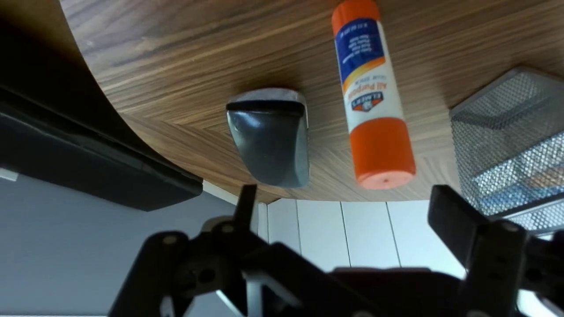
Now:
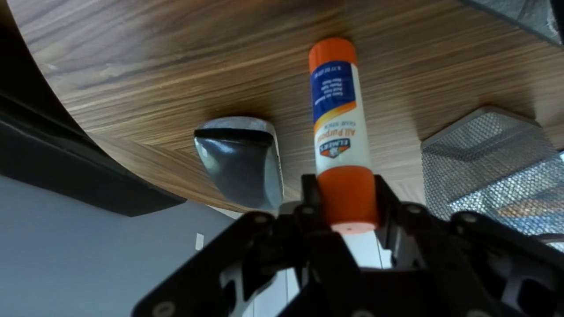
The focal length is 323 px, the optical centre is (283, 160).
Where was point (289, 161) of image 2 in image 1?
[316, 137]
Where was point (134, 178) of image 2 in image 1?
[150, 172]
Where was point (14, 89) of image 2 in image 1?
[31, 88]
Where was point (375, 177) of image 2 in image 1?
moved
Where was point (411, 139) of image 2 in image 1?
[439, 107]
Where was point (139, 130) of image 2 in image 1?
[170, 108]
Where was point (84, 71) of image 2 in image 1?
[120, 47]
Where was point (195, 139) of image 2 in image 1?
[227, 113]
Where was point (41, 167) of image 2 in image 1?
[60, 165]
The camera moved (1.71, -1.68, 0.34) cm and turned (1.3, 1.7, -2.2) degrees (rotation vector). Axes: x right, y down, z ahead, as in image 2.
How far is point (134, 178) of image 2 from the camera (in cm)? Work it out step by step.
Match in image 1: (150, 172)
Lens distortion: small
Corrected for the turn = (150, 172) rotated by (-1.3, -1.7, 2.2) degrees = (138, 174)
Parallax in x = 138 − 134 = 4 px, too small to triangulate
Depth ≈ 163.8 cm
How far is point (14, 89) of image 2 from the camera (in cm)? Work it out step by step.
Match in image 1: (31, 88)
Lens distortion: small
Corrected for the turn = (31, 88) rotated by (-1.3, -1.7, 2.2) degrees = (19, 84)
Parallax in x = 19 − 14 = 5 px, too small to triangulate
Depth ≈ 123.3 cm
